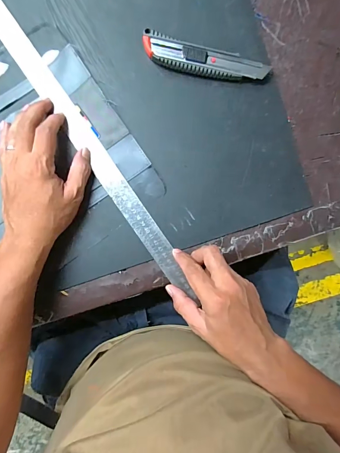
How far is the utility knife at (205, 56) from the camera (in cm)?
36.7
